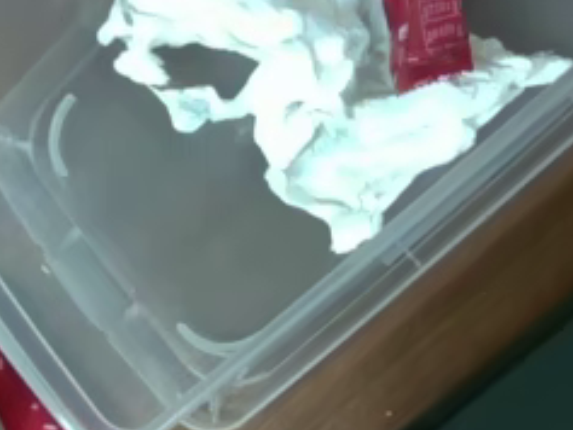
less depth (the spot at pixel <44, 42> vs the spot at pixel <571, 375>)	the spot at pixel <571, 375>
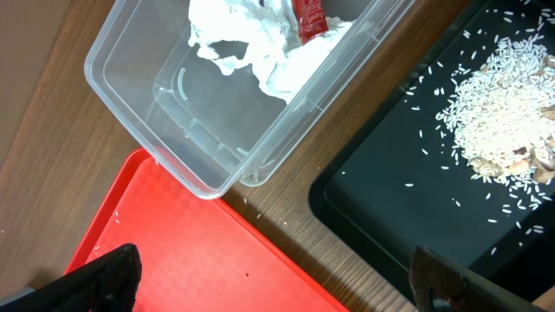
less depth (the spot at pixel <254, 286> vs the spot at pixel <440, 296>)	the spot at pixel <440, 296>
